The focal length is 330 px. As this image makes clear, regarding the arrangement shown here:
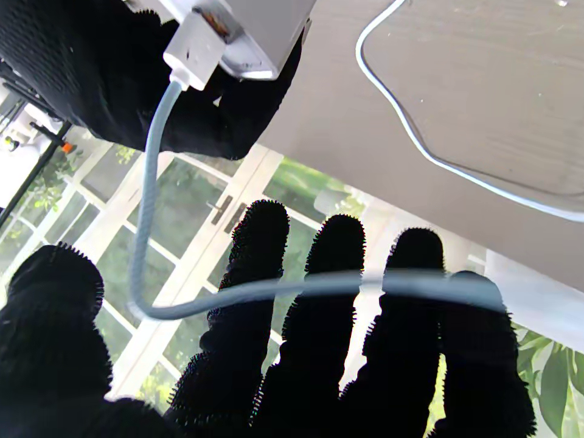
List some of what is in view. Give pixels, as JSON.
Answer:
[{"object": "pale-blue cable", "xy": [151, 182]}]

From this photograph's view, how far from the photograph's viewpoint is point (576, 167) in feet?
0.814

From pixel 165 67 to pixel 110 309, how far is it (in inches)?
26.79

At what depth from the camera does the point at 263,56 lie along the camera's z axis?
11.1 cm

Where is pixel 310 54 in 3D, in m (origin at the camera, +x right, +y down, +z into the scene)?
(0.017, -0.157, 0.326)

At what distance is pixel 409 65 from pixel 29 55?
0.241 m

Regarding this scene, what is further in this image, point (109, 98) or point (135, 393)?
point (135, 393)

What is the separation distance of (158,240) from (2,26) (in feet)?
2.072

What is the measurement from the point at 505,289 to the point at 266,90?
0.476 meters

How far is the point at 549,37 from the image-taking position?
183mm

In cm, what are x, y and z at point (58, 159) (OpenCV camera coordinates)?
(-62.5, -15.9, 87.2)

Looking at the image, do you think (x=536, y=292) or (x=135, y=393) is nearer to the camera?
(x=536, y=292)

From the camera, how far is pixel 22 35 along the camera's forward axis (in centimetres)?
11.1

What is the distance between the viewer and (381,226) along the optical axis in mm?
564

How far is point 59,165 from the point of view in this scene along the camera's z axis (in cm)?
86.3

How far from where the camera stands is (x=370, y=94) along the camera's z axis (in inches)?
12.85

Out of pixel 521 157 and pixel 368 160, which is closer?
pixel 521 157

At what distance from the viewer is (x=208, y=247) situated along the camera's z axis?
659 mm
